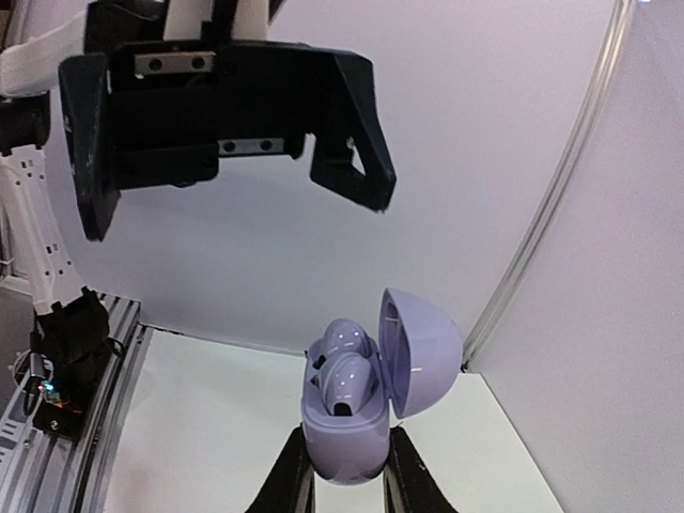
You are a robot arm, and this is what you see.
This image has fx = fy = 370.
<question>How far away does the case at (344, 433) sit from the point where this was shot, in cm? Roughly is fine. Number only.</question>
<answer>7</answer>
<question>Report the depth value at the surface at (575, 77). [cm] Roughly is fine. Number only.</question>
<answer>56</answer>
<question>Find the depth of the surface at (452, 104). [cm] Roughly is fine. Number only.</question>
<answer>55</answer>
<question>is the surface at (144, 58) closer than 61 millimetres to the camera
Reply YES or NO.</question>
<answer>NO</answer>
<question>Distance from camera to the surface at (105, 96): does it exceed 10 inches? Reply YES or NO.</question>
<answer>NO</answer>
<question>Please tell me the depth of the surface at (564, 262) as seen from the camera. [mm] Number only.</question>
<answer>625</answer>
